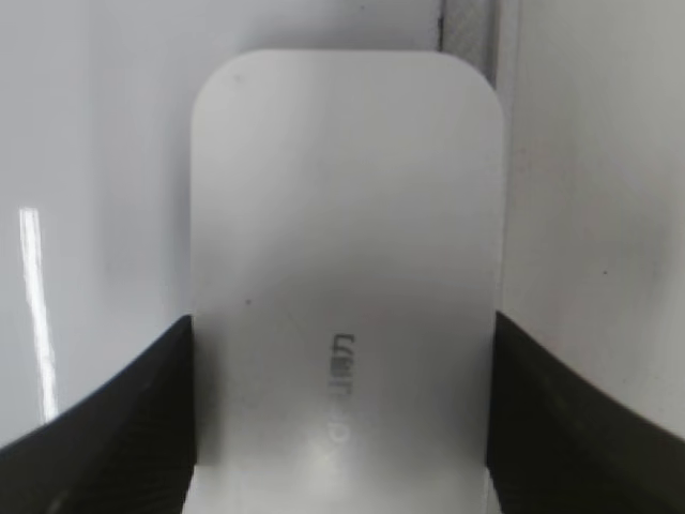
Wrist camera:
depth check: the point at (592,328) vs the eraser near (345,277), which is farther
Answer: The point at (592,328) is further.
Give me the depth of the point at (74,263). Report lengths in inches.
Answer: Estimated at 6.0 inches.
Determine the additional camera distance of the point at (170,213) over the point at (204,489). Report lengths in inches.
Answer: The gap is 1.5 inches.
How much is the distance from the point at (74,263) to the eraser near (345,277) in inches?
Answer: I get 3.6 inches.
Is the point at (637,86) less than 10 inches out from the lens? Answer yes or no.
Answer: Yes
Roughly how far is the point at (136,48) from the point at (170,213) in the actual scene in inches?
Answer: About 1.8 inches, straight-line.
